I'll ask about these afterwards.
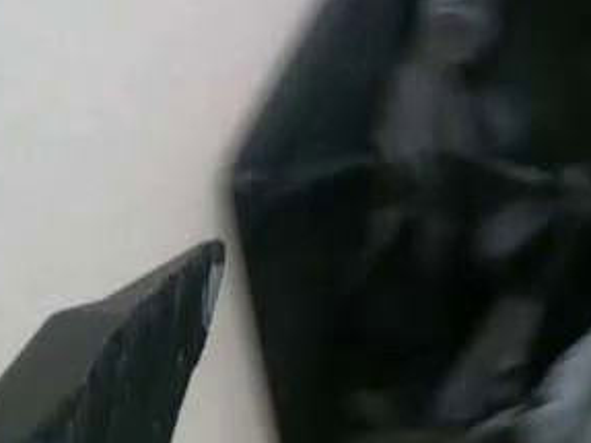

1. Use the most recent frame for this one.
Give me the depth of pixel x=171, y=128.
~333 mm
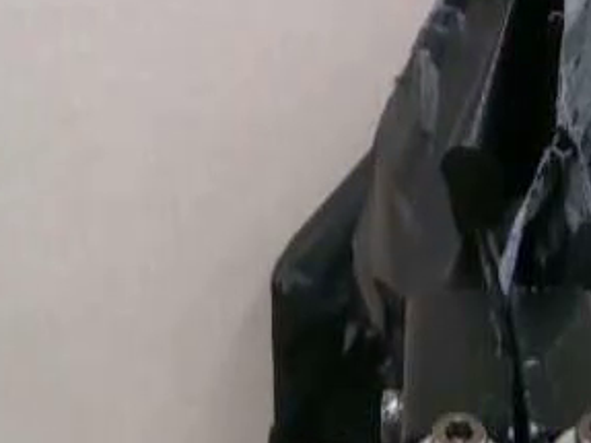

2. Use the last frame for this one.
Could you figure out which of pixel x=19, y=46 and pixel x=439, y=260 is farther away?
pixel x=19, y=46
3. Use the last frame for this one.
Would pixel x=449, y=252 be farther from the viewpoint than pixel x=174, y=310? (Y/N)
N
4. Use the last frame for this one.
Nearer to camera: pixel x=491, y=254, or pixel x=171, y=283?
pixel x=491, y=254
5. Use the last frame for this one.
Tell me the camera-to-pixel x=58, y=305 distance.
~305 mm
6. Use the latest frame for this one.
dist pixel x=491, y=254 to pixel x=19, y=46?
~223 mm
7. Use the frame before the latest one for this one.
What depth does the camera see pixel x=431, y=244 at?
~316 mm
